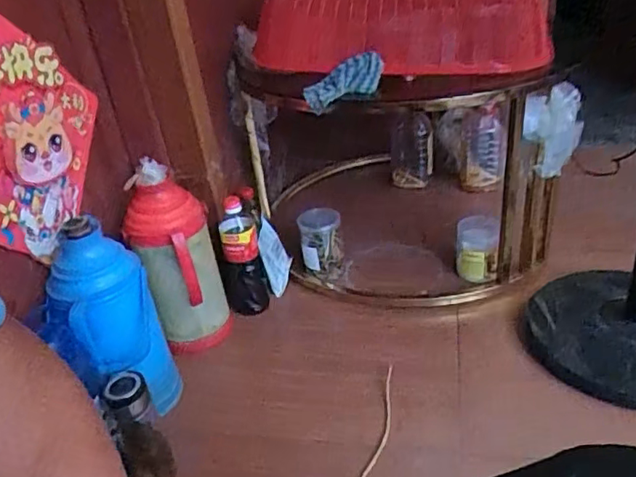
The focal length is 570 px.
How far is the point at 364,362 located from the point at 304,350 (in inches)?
4.80

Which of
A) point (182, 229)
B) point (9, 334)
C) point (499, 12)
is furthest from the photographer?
point (499, 12)

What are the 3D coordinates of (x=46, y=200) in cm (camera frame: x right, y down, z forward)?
(-43.3, -6.1, 90.9)

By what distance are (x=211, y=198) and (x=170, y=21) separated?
367 mm

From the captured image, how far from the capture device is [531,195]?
119.0 cm

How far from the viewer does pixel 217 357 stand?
3.714 feet

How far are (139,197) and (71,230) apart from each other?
0.161 meters

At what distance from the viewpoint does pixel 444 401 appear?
98.7 centimetres

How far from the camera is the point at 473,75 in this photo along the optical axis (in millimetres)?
1031

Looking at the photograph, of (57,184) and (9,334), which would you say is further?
(57,184)

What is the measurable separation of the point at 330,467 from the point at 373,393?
6.44 inches

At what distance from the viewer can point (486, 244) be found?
1.229 meters

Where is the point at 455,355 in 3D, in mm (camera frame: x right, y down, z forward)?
(262, 223, 1086)

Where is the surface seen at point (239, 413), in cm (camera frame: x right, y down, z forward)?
(-14.0, 31.3, 101.8)

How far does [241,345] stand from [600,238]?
863 millimetres

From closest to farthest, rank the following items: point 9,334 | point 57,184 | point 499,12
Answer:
point 9,334 < point 57,184 < point 499,12

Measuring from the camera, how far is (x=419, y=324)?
1.174m

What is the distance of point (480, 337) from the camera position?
112.9 cm

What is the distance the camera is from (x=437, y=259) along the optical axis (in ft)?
4.366

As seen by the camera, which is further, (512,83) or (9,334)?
(512,83)

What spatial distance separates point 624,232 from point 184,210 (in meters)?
0.996

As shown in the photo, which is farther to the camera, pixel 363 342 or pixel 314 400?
pixel 363 342

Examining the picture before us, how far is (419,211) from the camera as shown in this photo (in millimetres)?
1758
